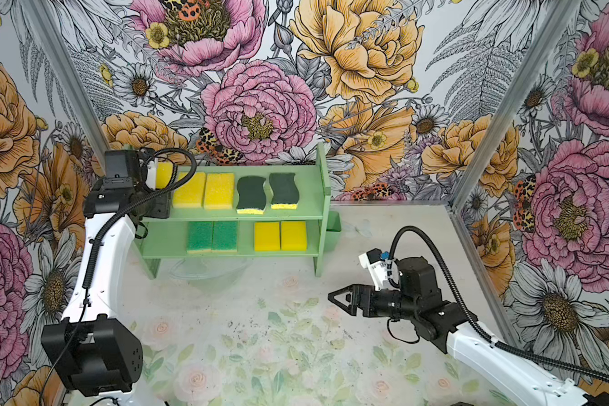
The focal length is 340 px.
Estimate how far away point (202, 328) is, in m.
0.947
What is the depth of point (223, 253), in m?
0.940
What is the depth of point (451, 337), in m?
0.572
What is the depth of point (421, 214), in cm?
123.9
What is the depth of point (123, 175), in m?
0.614
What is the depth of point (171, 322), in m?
0.947
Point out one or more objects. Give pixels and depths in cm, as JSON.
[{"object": "yellow sponge on shelf", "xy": [293, 234], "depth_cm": 96.2}, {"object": "small yellow sponge", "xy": [266, 234], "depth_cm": 96.0}, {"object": "dark green scrub sponge", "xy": [285, 196], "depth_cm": 84.6}, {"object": "black corrugated right cable", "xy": [393, 254], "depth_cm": 73.7}, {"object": "green metal shelf unit", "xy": [221, 212], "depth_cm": 83.4}]
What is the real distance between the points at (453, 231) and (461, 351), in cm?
71.8
